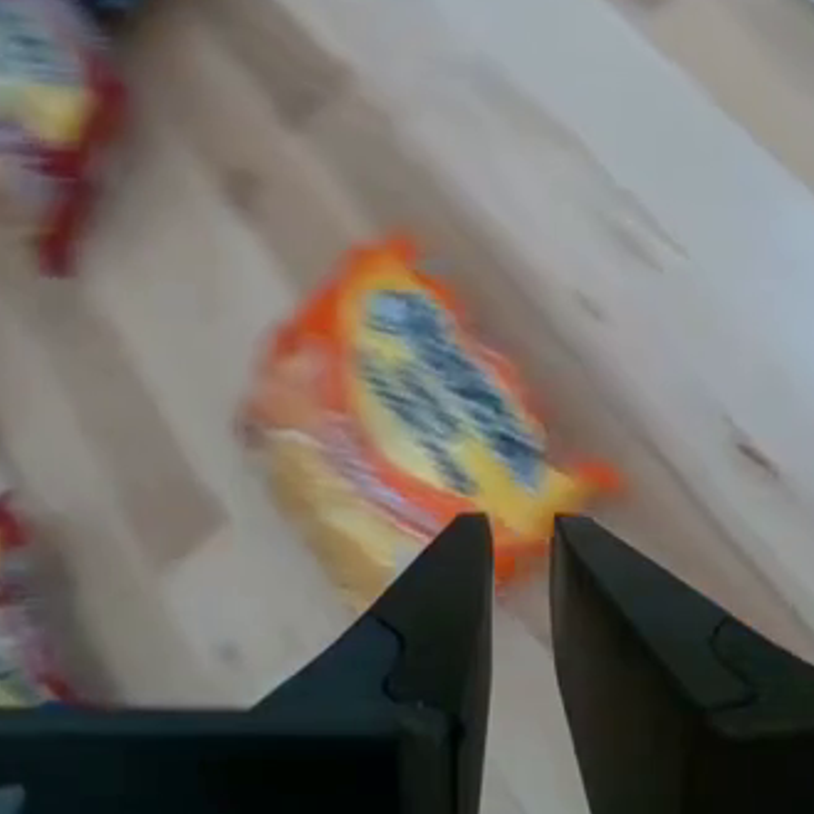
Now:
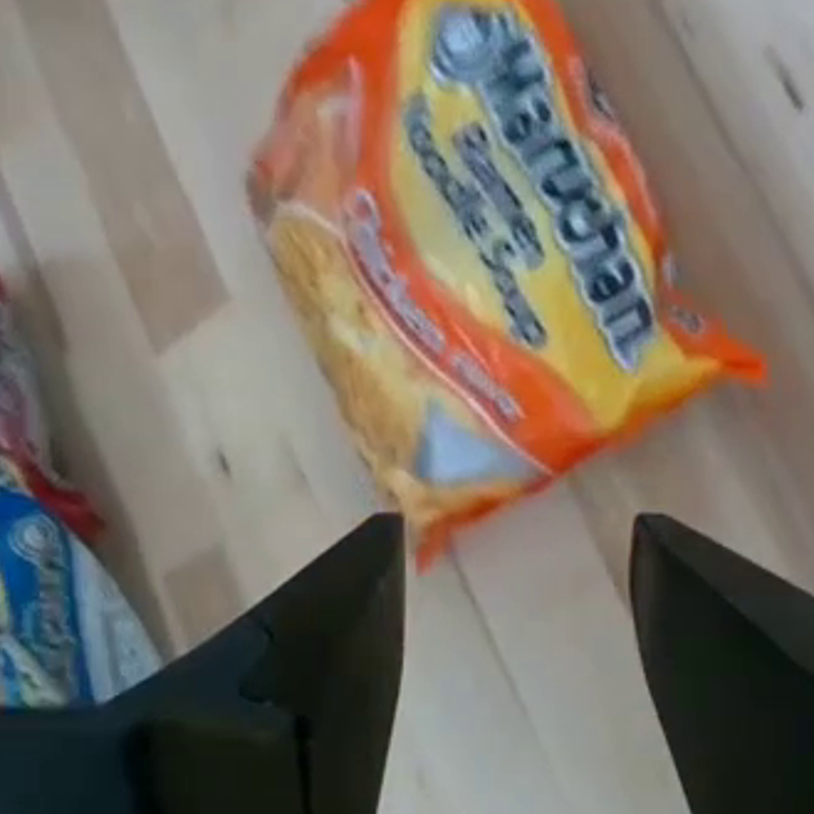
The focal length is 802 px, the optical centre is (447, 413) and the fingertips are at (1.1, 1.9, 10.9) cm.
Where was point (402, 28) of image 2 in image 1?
[345, 310]
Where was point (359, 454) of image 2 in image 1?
[347, 606]
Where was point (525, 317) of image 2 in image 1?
[459, 477]
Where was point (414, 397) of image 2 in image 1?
[389, 551]
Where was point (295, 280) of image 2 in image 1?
[289, 487]
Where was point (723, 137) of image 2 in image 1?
[563, 346]
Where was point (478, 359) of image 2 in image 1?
[432, 512]
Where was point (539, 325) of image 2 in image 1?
[469, 481]
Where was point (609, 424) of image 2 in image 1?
[528, 535]
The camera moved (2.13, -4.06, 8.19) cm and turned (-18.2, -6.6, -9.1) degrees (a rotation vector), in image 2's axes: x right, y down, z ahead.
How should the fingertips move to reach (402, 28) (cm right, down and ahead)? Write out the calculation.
Match in image 1: (345, 310)
Lens distortion: small
Without the rotation = (345, 310) rotated by (18.2, 6.6, 9.1) degrees = (474, 24)
Disparity in x = 474 - 402 = 72 px
Pixels from centre = 474 - 447 = 27 px
Depth = (focal length * move right - pixels from centre * move ahead) / disparity = (802 * 2.13 - 27 * 8.19) / 72 = (1708.26 - 221.13) / 72 = 1487.13 / 72 = 20.7 cm
Right of the camera = (x - centre x) * depth / focal length = (402 - 447) * 20.7 / 802 = -1.2 cm
Down from the camera = (y - centre y) * depth / focal length = (28 - 413) * 20.7 / 802 = -9.9 cm
Offset = (right, down, depth) - fingertips = (-1.2, -9.9, 20.7) - (1.1, 1.9, 10.9) = (-2.3, -11.8, 9.8) cm
Between the fingers? no
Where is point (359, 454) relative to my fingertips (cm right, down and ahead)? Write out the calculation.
Match in image 1: (347, 606)
Lens distortion: small
Without the rotation = (347, 606) rotated by (18.2, 6.6, 9.1) degrees = (433, 337)
Disparity in y = 337 - 454 = -117 px
Pixels from centre = 337 - 413 = -76 px
Depth = (focal length * move down - pixels from centre * move ahead) / disparity = (802 * (-4.06) - (-76) * 8.19) / (-117) = (-3256.12 - (-622.44)) / (-117) = -2633.68 / (-117) = 22.5 cm
Right of the camera = (x - centre x) * depth / focal length = (359 - 447) * 22.5 / 802 = -2.5 cm
Down from the camera = (y - centre y) * depth / focal length = (454 - 413) * 22.5 / 802 = 1.2 cm
Offset = (right, down, depth) - fingertips = (-2.5, 1.2, 22.5) - (1.1, 1.9, 10.9) = (-3.6, -0.7, 11.6) cm
Between the fingers? no
